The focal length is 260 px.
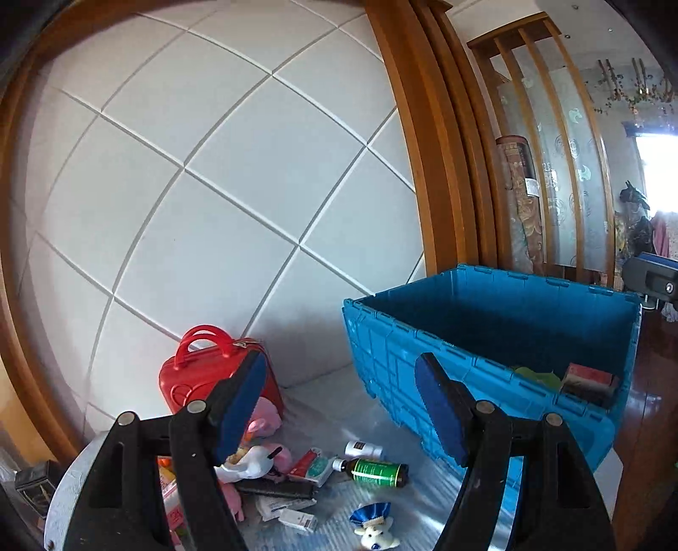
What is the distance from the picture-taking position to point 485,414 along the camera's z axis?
7.1cm

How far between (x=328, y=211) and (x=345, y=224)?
0.240 ft

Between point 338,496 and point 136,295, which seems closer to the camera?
point 338,496

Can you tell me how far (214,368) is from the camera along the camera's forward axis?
53.4 cm

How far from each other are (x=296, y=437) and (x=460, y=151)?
1.065 m

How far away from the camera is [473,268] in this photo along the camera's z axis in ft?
2.217

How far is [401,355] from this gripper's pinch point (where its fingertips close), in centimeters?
29.8

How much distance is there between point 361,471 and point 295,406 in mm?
339

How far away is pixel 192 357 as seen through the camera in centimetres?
55.6

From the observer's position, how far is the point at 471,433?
0.218 feet

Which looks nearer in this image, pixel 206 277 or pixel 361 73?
pixel 206 277

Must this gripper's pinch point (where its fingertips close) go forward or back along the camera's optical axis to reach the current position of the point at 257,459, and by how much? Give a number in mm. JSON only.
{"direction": "forward", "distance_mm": 255}

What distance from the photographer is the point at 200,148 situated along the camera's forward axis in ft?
1.951

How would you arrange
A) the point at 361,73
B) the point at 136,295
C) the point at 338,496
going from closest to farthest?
the point at 338,496, the point at 136,295, the point at 361,73

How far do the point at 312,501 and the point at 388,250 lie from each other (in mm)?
789

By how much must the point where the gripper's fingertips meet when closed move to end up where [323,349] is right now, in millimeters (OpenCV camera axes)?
(-50, 176, 723)

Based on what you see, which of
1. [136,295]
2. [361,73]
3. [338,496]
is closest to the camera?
[338,496]

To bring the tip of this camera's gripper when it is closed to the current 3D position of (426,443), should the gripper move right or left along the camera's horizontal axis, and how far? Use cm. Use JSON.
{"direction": "right", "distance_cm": 15.7}

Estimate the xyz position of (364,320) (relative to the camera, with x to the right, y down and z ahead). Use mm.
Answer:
(52, 67, 512)

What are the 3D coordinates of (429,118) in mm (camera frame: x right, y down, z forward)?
(331, -618, 764)

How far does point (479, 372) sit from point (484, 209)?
33.38 inches

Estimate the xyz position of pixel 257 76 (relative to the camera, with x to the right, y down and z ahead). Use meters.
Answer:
(-0.262, -0.681, 0.608)

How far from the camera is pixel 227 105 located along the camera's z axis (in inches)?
23.46

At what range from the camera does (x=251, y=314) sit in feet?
2.424

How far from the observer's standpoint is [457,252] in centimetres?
89.6

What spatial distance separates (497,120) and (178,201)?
1.721 meters
